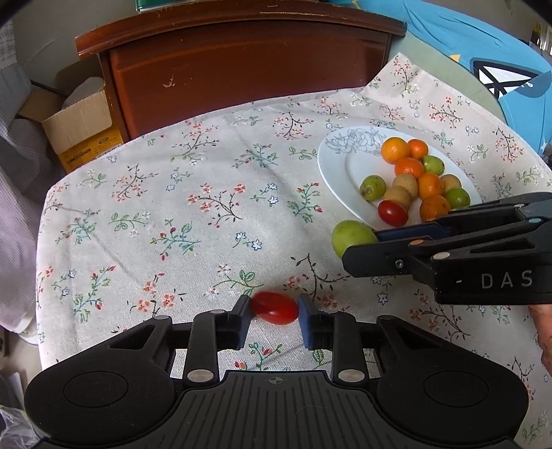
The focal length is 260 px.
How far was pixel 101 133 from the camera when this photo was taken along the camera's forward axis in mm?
342

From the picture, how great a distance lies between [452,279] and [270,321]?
110 mm

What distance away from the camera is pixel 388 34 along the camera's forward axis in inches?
12.26

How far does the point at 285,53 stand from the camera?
0.28m

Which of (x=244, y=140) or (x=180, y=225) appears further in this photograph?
(x=244, y=140)

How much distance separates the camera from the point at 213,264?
0.625 ft

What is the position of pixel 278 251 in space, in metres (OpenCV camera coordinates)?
(0.001, 0.009, 0.198)

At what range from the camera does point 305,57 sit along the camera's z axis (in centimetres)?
30.3

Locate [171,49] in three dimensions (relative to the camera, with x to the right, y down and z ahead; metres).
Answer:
(-0.118, -0.213, 0.213)

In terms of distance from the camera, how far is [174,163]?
25.8 cm

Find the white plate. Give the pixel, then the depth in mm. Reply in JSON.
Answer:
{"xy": [336, 166], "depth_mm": 249}

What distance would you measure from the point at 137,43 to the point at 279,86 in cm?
20.9

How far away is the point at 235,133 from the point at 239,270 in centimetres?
18.5

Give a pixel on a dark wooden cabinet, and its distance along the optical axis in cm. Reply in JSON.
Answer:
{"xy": [248, 73], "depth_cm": 28.7}

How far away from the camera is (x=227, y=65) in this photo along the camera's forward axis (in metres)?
0.26

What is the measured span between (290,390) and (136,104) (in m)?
0.32

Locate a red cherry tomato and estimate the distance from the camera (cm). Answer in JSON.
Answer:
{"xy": [275, 307], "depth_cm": 15.4}

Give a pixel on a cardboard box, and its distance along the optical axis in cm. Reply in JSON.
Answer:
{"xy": [79, 135], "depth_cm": 30.9}

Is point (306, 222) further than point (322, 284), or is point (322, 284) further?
point (306, 222)

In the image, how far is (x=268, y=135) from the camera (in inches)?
11.63

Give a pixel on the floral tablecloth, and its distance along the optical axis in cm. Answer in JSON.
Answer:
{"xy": [207, 214], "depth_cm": 22.0}
